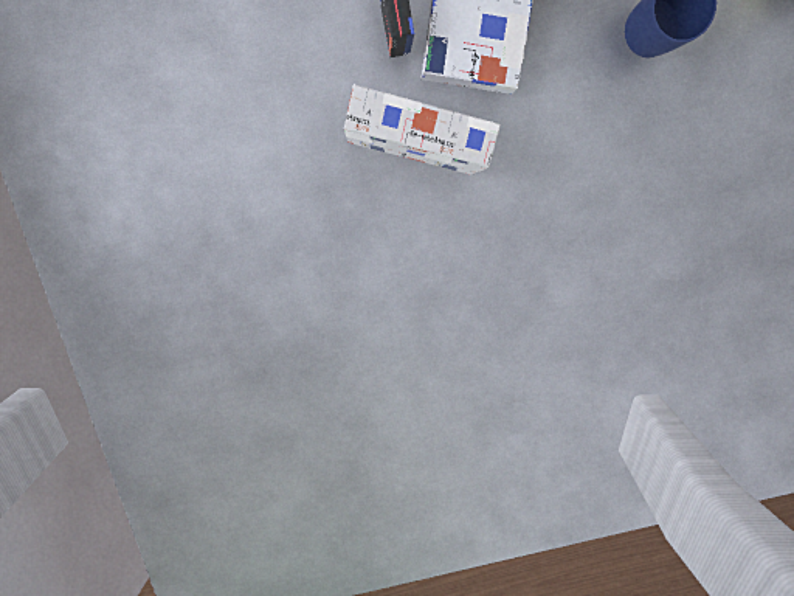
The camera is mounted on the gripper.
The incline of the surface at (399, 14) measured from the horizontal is 0 degrees.
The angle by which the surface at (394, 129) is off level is 0 degrees.
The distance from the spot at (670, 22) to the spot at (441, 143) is 18.6 centimetres.
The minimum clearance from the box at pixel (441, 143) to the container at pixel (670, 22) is 11.3 centimetres.
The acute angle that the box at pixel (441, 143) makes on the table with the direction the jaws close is 14 degrees.
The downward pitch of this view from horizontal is 80 degrees.
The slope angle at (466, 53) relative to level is 0 degrees.
